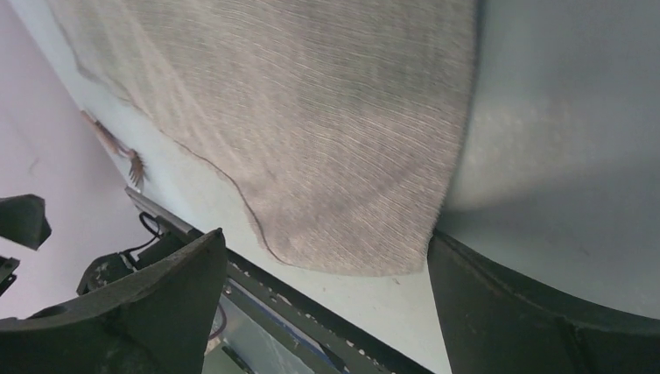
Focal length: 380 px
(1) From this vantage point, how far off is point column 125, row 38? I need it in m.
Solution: 0.292 m.
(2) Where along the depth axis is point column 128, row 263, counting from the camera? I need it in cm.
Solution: 54.5 cm.
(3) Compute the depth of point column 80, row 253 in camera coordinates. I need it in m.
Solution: 0.789 m.
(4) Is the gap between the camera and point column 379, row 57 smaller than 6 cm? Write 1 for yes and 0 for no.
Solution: 0
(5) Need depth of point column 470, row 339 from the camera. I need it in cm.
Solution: 10.3 cm.
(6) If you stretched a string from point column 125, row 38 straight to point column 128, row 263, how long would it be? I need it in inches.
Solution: 14.4 in.
